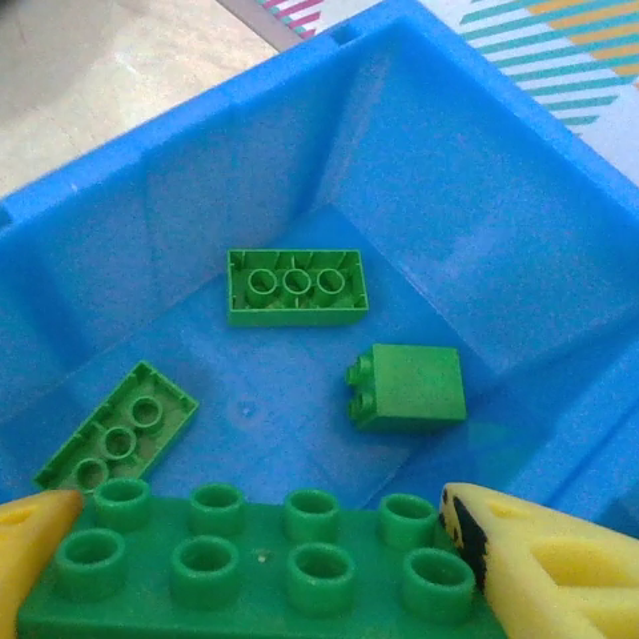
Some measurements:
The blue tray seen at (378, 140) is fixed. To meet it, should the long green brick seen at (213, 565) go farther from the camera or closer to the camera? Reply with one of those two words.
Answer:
farther
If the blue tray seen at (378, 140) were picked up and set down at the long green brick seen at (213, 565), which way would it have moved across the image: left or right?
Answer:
left
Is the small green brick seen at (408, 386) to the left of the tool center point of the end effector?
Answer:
nope
